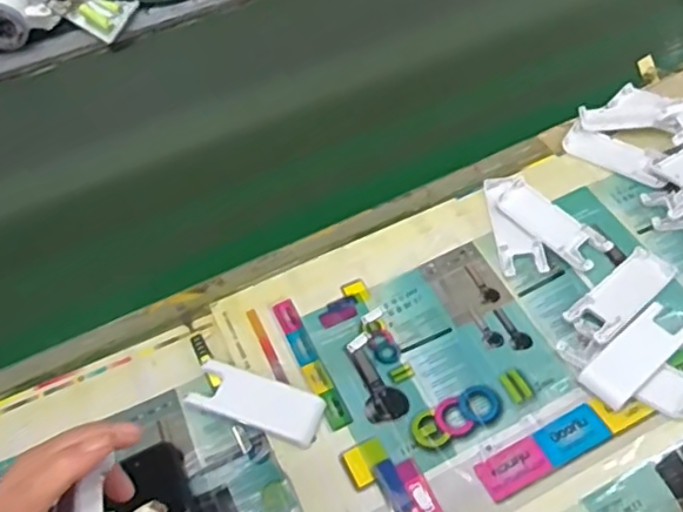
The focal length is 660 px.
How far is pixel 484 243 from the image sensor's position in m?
0.594

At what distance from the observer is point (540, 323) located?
1.791 ft

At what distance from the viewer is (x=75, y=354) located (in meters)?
0.564

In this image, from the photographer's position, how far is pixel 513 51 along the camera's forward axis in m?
0.771

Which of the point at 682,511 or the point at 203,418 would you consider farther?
the point at 203,418

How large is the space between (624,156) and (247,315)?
39.5cm

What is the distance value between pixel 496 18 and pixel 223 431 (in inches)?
23.54

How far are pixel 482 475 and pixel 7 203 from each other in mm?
532

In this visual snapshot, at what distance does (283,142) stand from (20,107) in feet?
1.028

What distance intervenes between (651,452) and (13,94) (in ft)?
2.500

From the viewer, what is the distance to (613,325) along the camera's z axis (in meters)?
0.514

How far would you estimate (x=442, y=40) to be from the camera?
79.7 centimetres

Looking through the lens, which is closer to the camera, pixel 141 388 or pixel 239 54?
pixel 141 388

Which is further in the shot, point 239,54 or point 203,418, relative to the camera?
point 239,54

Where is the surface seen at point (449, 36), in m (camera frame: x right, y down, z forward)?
(0.133, -0.269, 0.799)

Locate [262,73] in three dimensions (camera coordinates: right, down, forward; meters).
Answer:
(-0.093, -0.216, 0.784)

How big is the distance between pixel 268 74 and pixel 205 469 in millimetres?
469

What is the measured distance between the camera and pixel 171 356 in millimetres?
553

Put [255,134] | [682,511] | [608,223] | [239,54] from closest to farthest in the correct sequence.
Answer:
[682,511] < [608,223] < [255,134] < [239,54]

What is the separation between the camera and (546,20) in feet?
2.619

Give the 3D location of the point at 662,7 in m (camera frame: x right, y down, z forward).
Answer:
(0.404, -0.313, 0.804)

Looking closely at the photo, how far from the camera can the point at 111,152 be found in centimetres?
72.1

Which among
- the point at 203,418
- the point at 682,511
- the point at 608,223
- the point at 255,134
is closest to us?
the point at 682,511
